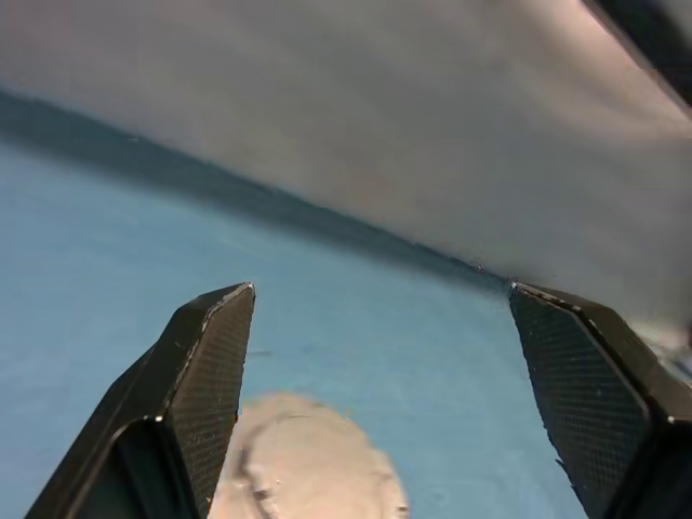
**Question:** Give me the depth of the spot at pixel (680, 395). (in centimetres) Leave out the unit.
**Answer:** 6.1

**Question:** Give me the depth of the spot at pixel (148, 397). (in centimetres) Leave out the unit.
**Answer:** 6.2

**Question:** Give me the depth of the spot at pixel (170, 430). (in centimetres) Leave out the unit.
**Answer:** 6.0

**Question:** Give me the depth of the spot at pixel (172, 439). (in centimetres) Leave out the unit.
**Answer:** 6.1

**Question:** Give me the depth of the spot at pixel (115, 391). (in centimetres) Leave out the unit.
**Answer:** 6.3

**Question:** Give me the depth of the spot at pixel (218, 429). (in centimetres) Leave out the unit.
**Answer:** 7.8

